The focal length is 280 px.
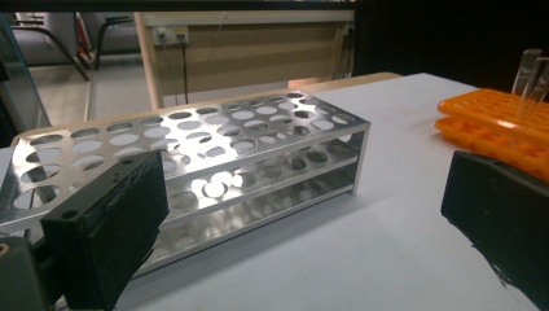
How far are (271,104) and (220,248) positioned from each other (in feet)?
0.445

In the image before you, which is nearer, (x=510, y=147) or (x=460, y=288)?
(x=460, y=288)

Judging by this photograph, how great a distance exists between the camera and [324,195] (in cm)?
24.9

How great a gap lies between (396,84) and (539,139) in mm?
338

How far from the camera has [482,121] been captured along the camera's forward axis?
0.322m

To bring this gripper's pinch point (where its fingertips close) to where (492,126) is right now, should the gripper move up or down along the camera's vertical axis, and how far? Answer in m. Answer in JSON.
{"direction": "up", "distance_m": 0.035}

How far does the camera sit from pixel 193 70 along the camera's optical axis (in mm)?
1539

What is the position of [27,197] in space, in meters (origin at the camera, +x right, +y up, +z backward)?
(-0.130, -0.022, -0.146)

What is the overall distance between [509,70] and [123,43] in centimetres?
389.2

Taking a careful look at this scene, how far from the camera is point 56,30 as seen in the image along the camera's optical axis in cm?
280.8

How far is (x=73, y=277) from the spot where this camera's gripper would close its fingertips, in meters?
0.078

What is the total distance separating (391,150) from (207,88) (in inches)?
56.60

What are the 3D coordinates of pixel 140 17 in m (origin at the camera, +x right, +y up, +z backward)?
(-0.678, 0.699, -1.412)

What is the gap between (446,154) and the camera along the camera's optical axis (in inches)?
13.39

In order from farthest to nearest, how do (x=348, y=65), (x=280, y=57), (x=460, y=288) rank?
(x=348, y=65) > (x=280, y=57) > (x=460, y=288)

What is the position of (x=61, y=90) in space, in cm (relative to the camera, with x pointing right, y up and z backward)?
(-201.8, 62.2, -264.1)

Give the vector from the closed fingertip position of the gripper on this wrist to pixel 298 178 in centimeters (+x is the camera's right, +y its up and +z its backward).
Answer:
(0.9, -1.5, -10.6)

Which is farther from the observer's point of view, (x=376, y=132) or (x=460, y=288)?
(x=376, y=132)

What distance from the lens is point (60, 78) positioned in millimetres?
2984

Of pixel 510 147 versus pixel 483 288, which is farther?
pixel 510 147

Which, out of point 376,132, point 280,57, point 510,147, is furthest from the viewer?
point 280,57

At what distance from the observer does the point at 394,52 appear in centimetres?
138.8

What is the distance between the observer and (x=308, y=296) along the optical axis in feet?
0.585

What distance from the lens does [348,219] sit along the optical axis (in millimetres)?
240

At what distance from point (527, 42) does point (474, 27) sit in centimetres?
18.6

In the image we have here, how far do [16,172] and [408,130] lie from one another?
0.417 meters

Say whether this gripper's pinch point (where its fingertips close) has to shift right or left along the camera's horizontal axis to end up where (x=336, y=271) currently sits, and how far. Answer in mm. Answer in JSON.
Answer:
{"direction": "right", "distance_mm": 33}
